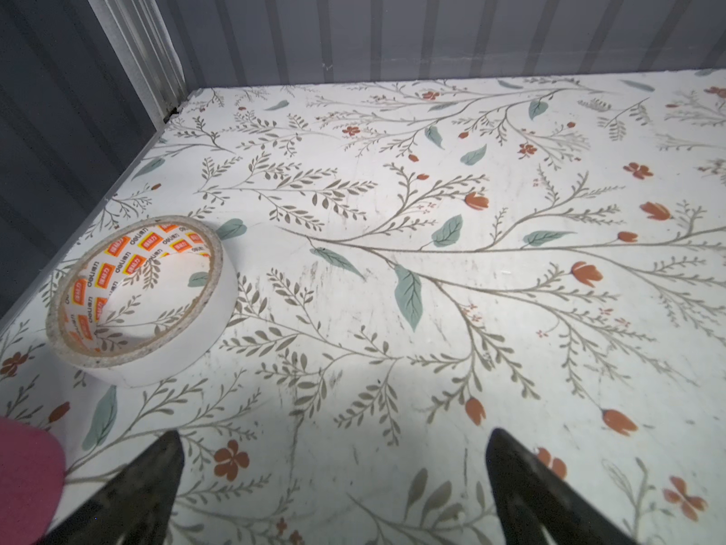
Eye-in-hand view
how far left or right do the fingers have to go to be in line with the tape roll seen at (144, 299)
11.2 cm left
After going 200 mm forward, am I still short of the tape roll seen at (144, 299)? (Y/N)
N
